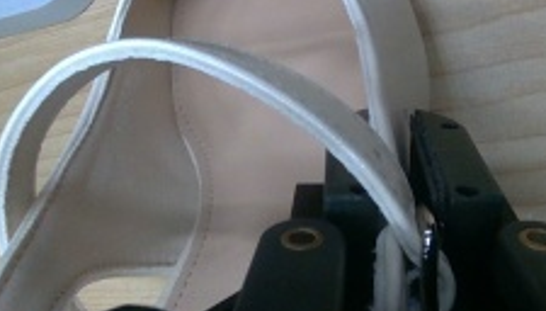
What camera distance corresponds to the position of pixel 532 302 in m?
0.06

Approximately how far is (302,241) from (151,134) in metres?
0.09

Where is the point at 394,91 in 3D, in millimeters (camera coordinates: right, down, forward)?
(24, -13, 101)

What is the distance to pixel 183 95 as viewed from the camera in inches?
6.52

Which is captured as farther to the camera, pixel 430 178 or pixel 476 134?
pixel 476 134

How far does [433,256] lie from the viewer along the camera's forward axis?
0.08 metres

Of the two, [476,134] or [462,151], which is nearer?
[462,151]

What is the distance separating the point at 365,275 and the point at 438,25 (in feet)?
0.27

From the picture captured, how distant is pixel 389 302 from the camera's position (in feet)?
0.26

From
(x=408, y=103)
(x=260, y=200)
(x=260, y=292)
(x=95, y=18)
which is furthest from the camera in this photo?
(x=95, y=18)

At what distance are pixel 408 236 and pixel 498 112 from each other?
63mm

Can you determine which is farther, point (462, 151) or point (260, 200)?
point (260, 200)

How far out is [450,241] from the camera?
2.93 inches

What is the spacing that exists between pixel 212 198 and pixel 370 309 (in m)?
0.09

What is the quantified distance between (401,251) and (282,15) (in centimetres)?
10.0

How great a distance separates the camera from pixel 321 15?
0.15 metres

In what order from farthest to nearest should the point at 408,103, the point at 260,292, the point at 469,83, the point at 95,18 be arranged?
the point at 95,18, the point at 469,83, the point at 408,103, the point at 260,292

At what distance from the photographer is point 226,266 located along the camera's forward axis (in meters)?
0.15

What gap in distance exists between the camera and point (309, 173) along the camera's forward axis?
0.14 m

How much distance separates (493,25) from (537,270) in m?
0.09

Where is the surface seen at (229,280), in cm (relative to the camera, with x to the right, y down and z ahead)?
(-1.2, 3.5, 15.2)

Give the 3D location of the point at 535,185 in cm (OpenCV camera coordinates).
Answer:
(6.2, 0.7, 11.9)

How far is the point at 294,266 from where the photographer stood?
70 millimetres
